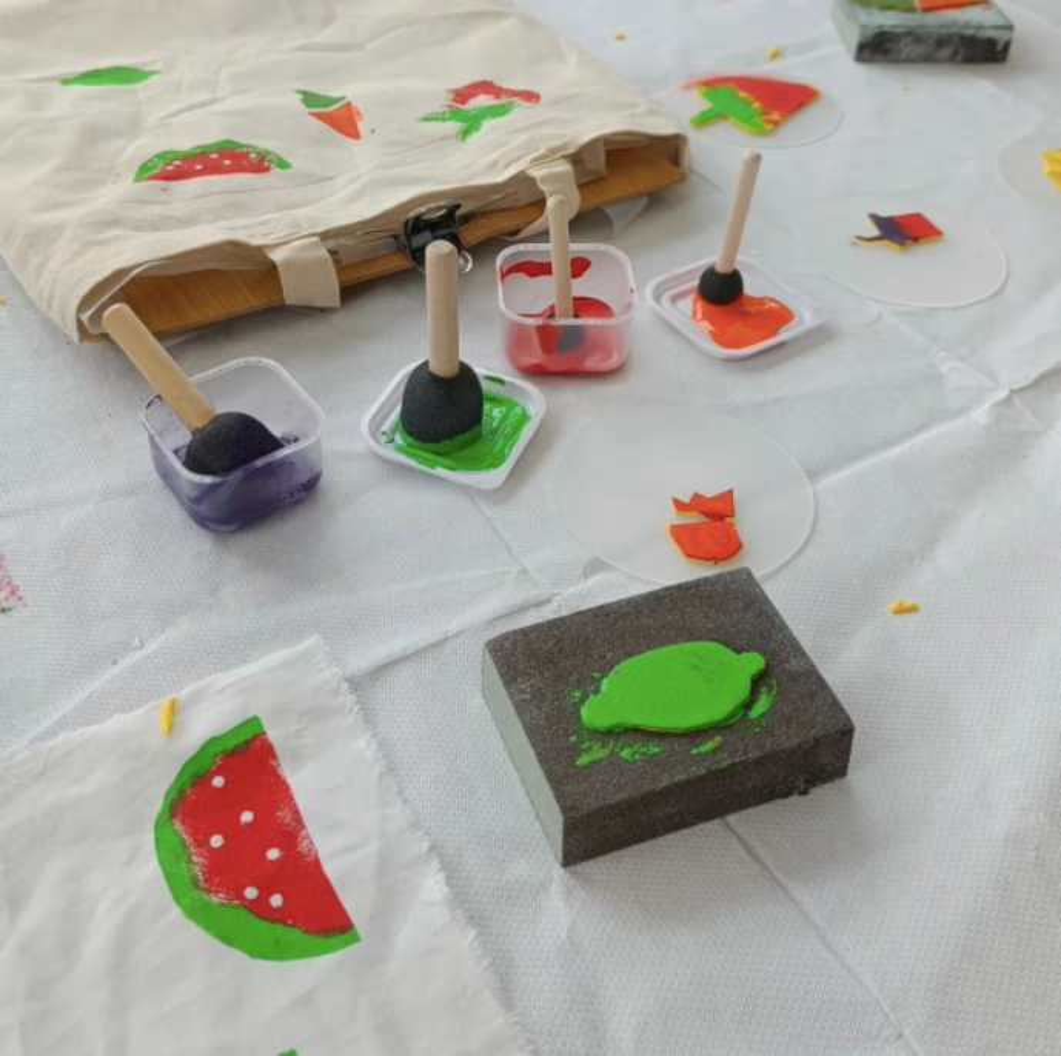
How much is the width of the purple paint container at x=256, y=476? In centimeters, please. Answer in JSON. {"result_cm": 5.5}
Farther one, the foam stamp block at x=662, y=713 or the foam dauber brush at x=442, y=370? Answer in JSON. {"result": "foam dauber brush"}
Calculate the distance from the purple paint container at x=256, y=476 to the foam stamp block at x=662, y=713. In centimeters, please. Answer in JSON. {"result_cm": 16.2}
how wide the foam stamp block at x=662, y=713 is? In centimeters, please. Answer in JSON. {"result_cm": 6.7}
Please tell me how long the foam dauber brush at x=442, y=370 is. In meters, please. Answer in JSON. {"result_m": 0.072}
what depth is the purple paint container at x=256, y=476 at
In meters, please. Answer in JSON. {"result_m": 0.541}
